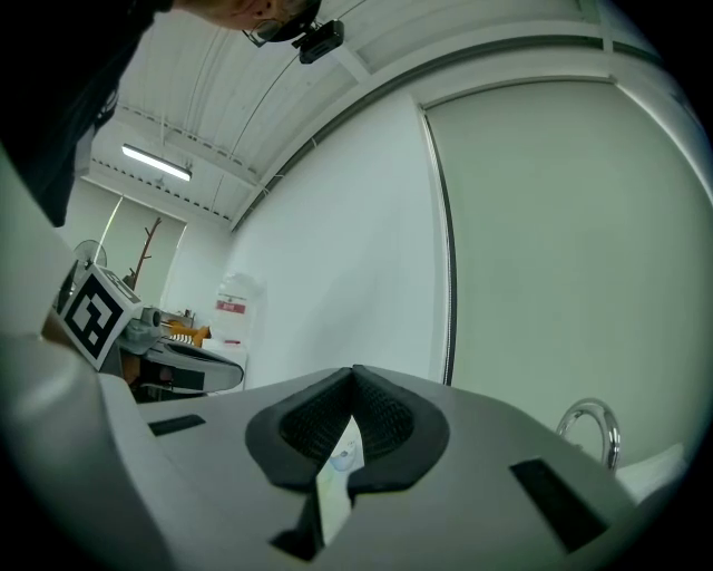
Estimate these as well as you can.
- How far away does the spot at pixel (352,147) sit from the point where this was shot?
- 86.7 centimeters.
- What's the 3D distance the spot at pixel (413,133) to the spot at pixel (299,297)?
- 90.2 centimeters.
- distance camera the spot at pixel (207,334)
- 200.2 centimeters.
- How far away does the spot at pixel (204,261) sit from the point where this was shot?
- 283.3 centimeters.
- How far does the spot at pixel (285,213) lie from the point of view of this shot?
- 120.2 centimeters.
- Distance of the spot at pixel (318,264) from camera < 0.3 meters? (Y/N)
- N.
